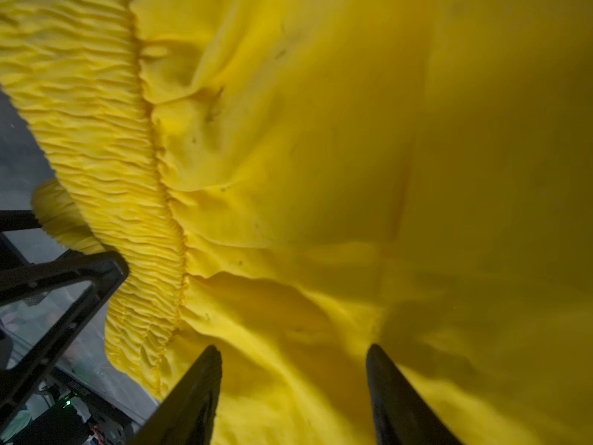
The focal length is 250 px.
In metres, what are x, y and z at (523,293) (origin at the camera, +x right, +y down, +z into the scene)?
(0.068, 0.020, 0.077)

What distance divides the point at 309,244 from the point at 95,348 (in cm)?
33.5

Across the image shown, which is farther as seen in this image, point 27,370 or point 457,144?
point 27,370

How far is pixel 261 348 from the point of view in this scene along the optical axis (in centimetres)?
11.0

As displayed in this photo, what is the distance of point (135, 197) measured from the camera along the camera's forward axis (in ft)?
0.336

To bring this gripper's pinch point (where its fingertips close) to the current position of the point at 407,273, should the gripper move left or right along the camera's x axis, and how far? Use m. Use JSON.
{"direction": "right", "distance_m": 0.042}

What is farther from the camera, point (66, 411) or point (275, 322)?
point (66, 411)

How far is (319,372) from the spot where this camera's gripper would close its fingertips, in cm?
1.6

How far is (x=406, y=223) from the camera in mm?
84

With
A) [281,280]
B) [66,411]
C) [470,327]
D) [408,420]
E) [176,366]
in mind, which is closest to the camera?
[408,420]

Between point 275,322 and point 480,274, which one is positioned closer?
point 480,274

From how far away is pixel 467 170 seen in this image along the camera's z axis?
0.074 metres

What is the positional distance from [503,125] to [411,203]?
0.030 m

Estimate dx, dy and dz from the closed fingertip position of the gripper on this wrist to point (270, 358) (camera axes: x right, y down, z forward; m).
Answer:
(-0.008, 0.007, 0.013)

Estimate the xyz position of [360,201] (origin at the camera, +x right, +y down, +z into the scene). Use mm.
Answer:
(22, -7, 86)

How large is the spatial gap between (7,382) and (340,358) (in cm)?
14.1

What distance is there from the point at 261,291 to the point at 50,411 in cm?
41.6

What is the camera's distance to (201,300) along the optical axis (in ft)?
0.393

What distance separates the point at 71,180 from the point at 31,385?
8.5cm

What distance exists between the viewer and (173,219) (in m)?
0.110

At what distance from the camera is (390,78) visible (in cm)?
7.2

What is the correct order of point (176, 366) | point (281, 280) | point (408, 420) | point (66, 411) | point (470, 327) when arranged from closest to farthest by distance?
point (408, 420) < point (470, 327) < point (281, 280) < point (176, 366) < point (66, 411)

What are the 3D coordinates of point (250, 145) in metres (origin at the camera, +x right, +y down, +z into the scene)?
(-0.016, -0.026, 0.087)

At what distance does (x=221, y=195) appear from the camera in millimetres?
99

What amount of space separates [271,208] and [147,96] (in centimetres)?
5.8

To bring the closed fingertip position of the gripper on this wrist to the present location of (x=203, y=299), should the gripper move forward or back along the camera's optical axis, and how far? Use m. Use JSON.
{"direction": "forward", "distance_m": 0.023}

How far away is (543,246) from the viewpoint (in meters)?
0.072
